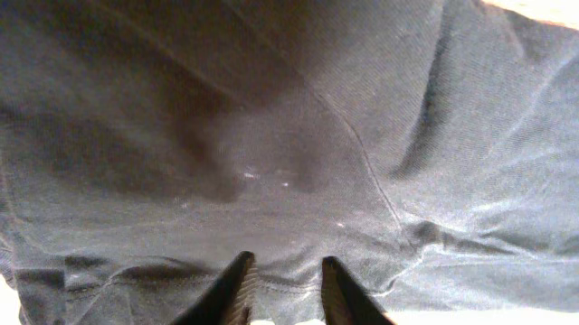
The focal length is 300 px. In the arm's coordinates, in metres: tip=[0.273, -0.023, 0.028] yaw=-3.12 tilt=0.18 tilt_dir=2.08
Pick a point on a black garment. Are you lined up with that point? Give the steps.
Black garment: at (298, 131)
Going straight down, the gripper lands at: (282, 205)
Error right in the image ≈ 0.007 m
Error up in the image ≈ 0.033 m
Image right, in the arm's axes = (cos(yaw), sin(yaw)) = (cos(-3.12), sin(-3.12)) = (-1.000, -0.022)
Image up, in the arm's axes = (-sin(yaw), cos(yaw)) = (0.022, -1.000)
Move = error right × image right + error up × image up = 0.007 × (-1.000, -0.022) + 0.033 × (0.022, -1.000) = (-0.006, -0.033) m
Goal = tip + move = (0.273, -0.023) + (-0.006, -0.033) = (0.267, -0.056) m
Length of the move = √((-0.006)² + (-0.033)²) = 0.034 m
Lined up (within 0.02 m)? 0.034 ≥ 0.02, so no
